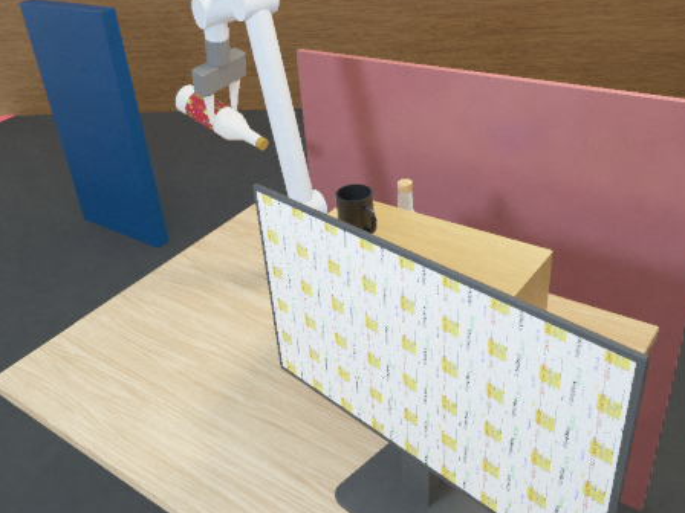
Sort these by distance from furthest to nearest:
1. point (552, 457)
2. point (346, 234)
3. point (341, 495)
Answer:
point (341, 495) → point (346, 234) → point (552, 457)

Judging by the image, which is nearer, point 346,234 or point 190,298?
point 346,234

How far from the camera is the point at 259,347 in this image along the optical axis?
59.96 inches

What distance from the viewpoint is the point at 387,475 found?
121.1cm

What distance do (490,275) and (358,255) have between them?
1.051 feet

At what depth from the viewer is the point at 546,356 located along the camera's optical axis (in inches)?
31.81

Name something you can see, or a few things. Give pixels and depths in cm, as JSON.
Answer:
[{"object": "bottle", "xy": [222, 118], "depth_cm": 181.2}, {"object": "monitor", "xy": [453, 394], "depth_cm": 96.0}, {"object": "mug", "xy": [357, 209], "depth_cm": 129.5}]

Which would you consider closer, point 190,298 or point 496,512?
point 496,512

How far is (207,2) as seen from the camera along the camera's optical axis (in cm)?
158.1

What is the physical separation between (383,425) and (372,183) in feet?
3.666

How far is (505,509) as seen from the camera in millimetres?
991

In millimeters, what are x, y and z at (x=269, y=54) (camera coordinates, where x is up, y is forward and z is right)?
(430, 1497, -154)

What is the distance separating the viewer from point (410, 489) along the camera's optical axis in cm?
117.1

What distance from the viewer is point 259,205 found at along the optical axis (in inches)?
43.38

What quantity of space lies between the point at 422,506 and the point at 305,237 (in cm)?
47.6

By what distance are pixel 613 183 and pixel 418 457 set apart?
3.039ft

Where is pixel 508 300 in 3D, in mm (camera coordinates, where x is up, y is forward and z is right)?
(-48, 811, 184)

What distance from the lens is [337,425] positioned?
52.16 inches
